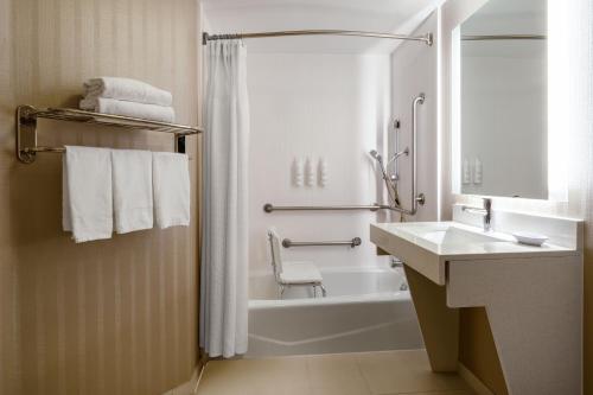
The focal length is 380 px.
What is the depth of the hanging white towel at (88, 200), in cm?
129.3
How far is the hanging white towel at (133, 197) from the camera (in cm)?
145.9
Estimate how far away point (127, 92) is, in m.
1.38
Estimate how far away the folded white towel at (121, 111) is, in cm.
139.5
